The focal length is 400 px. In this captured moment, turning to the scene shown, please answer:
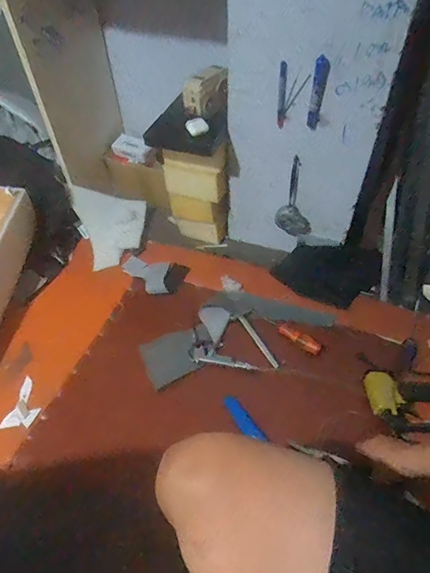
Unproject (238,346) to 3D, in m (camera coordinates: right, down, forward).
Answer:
(0.054, 0.137, 0.907)

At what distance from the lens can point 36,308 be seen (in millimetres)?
1020

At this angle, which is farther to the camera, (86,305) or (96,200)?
(96,200)

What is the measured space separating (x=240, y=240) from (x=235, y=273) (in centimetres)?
14.3

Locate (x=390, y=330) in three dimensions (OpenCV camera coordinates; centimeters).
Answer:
(42.2, 10.5, 96.6)

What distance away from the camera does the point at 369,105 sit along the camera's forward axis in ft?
2.582

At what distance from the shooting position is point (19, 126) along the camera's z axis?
1261 mm

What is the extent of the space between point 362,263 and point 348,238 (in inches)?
3.23

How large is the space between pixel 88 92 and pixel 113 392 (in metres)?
0.867

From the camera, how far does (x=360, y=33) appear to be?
2.245 ft

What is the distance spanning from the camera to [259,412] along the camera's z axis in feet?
2.788

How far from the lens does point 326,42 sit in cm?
72.5

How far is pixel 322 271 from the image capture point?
1.124m

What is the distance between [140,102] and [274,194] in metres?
0.503

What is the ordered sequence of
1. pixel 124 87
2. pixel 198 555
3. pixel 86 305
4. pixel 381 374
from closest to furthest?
pixel 198 555 < pixel 381 374 < pixel 86 305 < pixel 124 87

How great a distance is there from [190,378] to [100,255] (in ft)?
1.494

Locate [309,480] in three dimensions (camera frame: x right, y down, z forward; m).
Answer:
(0.100, 0.206, 0.426)

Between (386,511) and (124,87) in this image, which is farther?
(124,87)

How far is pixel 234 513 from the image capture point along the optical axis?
15.81 inches

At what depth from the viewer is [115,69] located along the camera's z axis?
112.7cm

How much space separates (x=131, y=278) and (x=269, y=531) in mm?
782

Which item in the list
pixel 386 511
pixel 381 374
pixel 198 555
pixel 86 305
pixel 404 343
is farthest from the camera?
pixel 86 305

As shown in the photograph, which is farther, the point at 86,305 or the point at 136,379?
the point at 86,305
